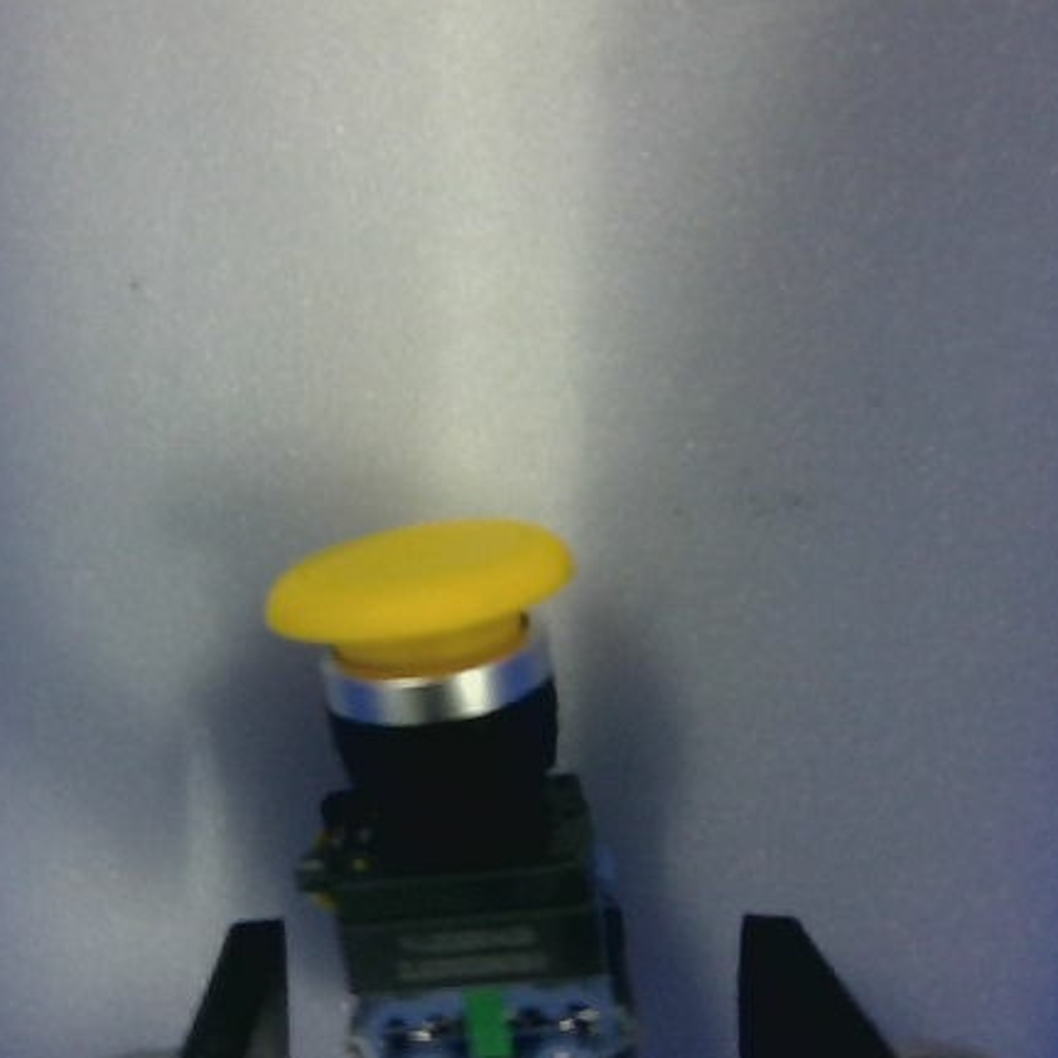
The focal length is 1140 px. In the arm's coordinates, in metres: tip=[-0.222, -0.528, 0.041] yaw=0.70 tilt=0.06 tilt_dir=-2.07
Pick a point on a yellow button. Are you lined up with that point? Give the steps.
Yellow button: at (423, 715)
Spot straight below the gripper: (511, 975)
Offset right in the image ≈ -0.009 m
Offset up in the image ≈ 0.043 m
Image right, in the arm's axes = (cos(yaw), sin(yaw)) = (cos(0.70), sin(0.70)) = (0.765, 0.644)
Image up, in the arm's axes = (-sin(yaw), cos(yaw)) = (-0.644, 0.765)
Move = offset right × image right + offset up × image up = -0.009 × (0.765, 0.644) + 0.043 × (-0.644, 0.765) = (-0.035, 0.027) m
Goal = tip + move = (-0.222, -0.528) + (-0.035, 0.027) = (-0.257, -0.501) m
Length of the move = √((-0.035)² + 0.027²) = 0.044 m
Lined up (within 0.02 m)? 0.044 ≥ 0.02, so no
